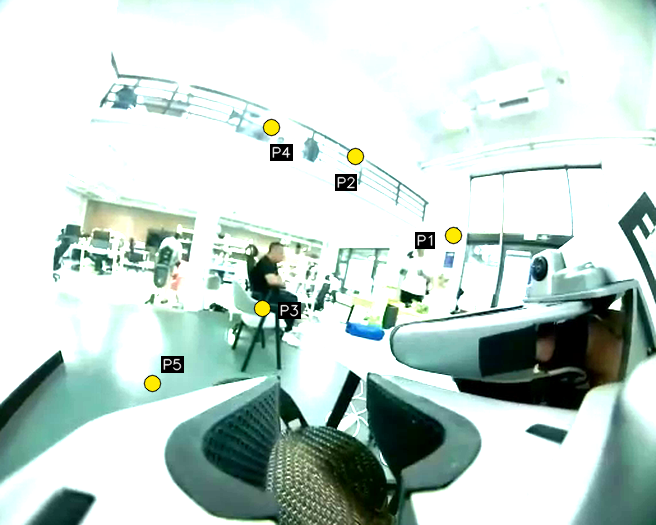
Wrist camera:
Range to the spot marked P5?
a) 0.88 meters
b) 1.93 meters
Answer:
a
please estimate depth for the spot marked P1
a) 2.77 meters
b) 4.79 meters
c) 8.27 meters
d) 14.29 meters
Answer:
b
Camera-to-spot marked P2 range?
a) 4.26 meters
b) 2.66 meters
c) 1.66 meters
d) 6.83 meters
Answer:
a
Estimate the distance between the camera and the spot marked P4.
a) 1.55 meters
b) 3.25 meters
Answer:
b
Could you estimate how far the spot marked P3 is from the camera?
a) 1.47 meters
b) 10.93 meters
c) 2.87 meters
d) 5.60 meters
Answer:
a
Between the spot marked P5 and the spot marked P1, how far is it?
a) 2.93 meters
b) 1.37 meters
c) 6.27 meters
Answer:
c
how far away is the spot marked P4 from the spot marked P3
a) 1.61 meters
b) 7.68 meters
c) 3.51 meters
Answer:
c
